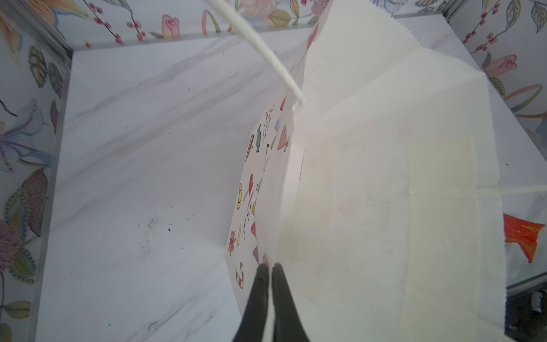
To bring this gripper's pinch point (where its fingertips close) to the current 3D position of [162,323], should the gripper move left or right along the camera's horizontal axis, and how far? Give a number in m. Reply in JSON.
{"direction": "left", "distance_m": 0.179}

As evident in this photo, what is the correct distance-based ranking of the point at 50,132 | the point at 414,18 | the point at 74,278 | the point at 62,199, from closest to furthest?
the point at 74,278 < the point at 62,199 < the point at 50,132 < the point at 414,18

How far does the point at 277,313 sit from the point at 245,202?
116 millimetres

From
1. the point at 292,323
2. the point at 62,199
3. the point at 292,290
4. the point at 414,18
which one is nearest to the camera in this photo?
the point at 292,323

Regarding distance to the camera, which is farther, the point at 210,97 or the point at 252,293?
the point at 210,97

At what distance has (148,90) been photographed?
1.498 feet

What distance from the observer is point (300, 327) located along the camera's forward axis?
0.06m

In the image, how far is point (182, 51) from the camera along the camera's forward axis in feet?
1.64

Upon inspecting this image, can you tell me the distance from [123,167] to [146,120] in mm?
108

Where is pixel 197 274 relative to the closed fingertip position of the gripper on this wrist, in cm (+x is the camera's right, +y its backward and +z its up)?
(-13.2, -24.6, -12.9)

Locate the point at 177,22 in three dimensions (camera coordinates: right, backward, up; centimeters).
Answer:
(-24.9, -50.9, 35.8)

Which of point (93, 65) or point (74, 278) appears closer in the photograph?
point (74, 278)

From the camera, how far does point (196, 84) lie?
0.47 metres

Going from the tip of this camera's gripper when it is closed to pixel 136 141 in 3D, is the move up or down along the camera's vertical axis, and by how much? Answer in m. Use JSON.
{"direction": "up", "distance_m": 0.101}

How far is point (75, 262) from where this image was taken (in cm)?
33.5

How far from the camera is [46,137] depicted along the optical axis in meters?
0.43

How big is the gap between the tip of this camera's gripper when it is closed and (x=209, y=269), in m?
0.30

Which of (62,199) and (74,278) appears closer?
(74,278)

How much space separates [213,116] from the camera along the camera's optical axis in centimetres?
44.5

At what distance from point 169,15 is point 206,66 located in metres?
0.16

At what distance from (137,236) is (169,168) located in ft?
0.43

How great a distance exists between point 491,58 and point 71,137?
1.16 metres

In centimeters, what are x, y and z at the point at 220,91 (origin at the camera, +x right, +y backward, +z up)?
(-12.2, -46.8, 17.1)

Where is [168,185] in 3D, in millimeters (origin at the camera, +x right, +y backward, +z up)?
(-208, -388, -35)

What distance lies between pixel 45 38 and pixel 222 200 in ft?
1.83

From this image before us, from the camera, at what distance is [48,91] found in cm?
45.6

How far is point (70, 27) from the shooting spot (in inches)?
18.36
